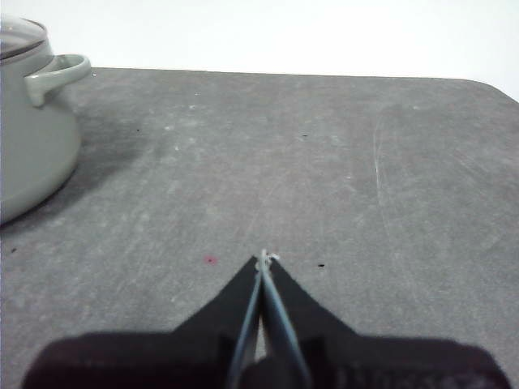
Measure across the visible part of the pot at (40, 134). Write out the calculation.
True span ≈ 14.8 cm
Edges: (45, 29), (45, 198)
Apparent span = 198 − 29 = 169 px
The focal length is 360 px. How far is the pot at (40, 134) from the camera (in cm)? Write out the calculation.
Depth = focal length × true span / apparent span = 360 × 14.8 / 169 = 31.5 cm
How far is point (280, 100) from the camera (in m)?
0.608
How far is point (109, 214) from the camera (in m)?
0.342
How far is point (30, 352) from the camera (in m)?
0.227
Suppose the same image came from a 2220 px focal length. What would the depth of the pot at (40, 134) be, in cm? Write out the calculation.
Depth = focal length × true span / apparent span = 2220 × 14.8 / 169 = 194.4 cm
